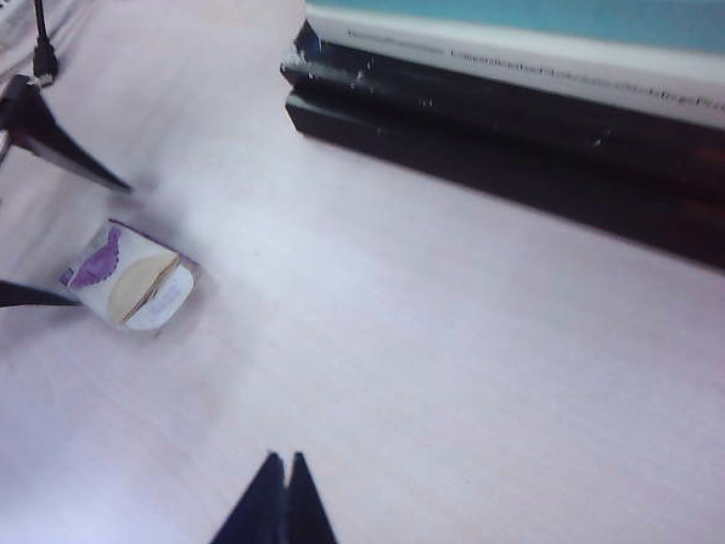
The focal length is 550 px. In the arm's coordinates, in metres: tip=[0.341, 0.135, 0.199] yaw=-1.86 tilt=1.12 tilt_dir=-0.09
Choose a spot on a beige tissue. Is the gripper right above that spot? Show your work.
Beige tissue: pixel (149, 286)
Where the gripper would land: (470, 533)
Offset right in the image ≈ -0.165 m
Offset up in the image ≈ 0.124 m
Image right, in the arm's axes = (cos(yaw), sin(yaw)) = (cos(-1.86), sin(-1.86)) = (-0.285, -0.958)
Image up, in the arm's axes = (-sin(yaw), cos(yaw)) = (0.958, -0.285)
Move = offset right · image right + offset up · image up = -0.165 · (-0.285, -0.958) + 0.124 · (0.958, -0.285) = (0.166, 0.123) m
Target = tip + move = (0.341, 0.135) + (0.166, 0.123) = (0.507, 0.258) m
Length of the move = √(0.166² + 0.123²) = 0.207 m
Lined up (within 0.02 m)? 0.207 ≥ 0.02, so no
